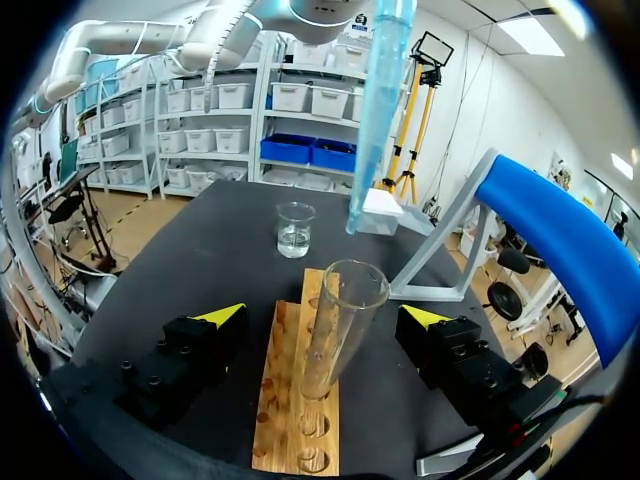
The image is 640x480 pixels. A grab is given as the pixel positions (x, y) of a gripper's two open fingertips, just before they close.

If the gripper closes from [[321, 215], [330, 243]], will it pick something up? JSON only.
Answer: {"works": false, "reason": "misses"}

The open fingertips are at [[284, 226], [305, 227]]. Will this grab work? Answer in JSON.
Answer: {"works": false, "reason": "too_narrow"}

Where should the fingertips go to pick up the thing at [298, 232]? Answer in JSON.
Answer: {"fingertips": [[270, 223], [318, 228]]}

